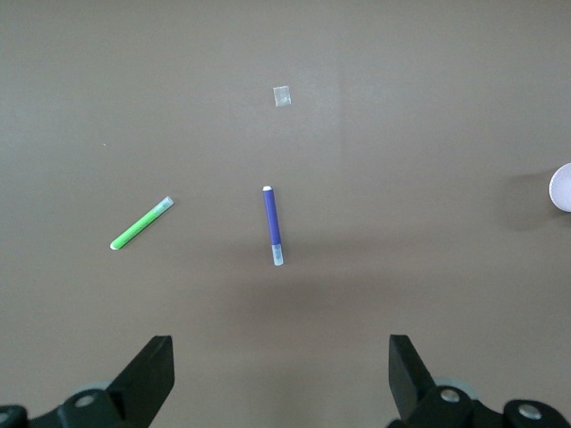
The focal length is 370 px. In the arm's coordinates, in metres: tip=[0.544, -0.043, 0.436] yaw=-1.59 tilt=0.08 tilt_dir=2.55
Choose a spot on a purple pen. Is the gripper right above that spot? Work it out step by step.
Purple pen: at (269, 197)
Going straight down, the gripper lands at: (310, 201)
Offset right in the image ≈ -0.066 m
Offset up in the image ≈ 0.009 m
Image right, in the arm's axes = (cos(yaw), sin(yaw)) = (cos(-1.59), sin(-1.59)) = (-0.019, -1.000)
Image up, in the arm's axes = (-sin(yaw), cos(yaw)) = (1.000, -0.019)
Move = offset right · image right + offset up · image up = -0.066 · (-0.019, -1.000) + 0.009 · (1.000, -0.019) = (0.010, 0.066) m
Goal = tip + move = (0.544, -0.043) + (0.010, 0.066) = (0.554, 0.023) m
Distance to move = √(0.010² + 0.066²) = 0.067 m
Lined up (within 0.02 m)? 0.067 ≥ 0.02, so no
